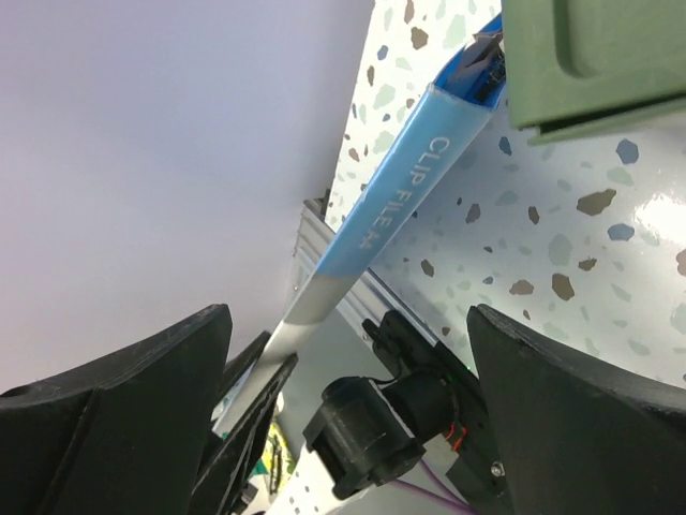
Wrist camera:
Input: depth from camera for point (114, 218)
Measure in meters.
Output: It's roughly 0.422 meters from the lens.
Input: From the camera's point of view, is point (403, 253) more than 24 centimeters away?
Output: Yes
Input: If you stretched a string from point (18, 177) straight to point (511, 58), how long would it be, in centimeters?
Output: It's about 41.3 centimeters.
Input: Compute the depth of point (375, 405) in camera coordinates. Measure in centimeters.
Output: 35.0 centimeters from the camera.
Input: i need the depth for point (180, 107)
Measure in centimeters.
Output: About 39.4 centimeters.
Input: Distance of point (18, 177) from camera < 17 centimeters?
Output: No
